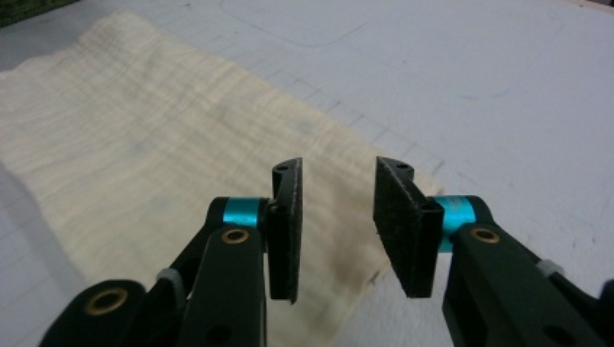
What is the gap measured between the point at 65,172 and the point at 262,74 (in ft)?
0.468

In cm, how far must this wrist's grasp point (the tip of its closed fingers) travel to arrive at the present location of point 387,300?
5.8

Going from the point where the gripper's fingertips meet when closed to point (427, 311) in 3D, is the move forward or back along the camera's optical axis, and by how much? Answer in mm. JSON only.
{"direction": "forward", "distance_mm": 19}

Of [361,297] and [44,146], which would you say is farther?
[44,146]

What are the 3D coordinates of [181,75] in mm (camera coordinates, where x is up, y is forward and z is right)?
(74, 240, -96)

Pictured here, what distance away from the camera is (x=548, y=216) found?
0.157 meters

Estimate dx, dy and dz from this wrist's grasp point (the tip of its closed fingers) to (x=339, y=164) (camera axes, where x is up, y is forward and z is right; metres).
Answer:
(0.012, 0.069, 0.010)

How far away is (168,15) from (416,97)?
0.250 m

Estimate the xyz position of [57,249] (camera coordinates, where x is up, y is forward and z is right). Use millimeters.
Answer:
(-37, 153, -122)

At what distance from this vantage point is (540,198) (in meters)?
0.163

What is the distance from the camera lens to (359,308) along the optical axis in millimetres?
132

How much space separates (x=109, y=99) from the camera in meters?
0.225

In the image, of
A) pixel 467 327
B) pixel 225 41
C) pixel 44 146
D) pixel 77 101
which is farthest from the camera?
pixel 225 41

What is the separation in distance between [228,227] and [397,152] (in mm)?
136

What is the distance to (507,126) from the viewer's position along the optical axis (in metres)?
0.197

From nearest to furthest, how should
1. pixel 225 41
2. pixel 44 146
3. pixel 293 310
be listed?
pixel 293 310
pixel 44 146
pixel 225 41

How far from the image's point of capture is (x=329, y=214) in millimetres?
161

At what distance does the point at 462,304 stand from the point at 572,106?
21.7cm

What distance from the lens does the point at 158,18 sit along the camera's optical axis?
0.302 m

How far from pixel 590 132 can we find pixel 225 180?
0.222 m

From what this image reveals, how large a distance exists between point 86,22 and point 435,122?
1.090 ft

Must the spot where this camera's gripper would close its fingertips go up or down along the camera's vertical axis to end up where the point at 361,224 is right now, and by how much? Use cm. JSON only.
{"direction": "down", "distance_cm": 1.9}

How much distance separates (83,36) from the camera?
0.283 metres

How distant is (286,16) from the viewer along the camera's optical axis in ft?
0.971

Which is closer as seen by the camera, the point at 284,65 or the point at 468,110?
the point at 468,110

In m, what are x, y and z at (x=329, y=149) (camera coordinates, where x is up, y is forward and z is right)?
(0.014, 0.189, 0.014)

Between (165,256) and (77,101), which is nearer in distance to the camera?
(165,256)
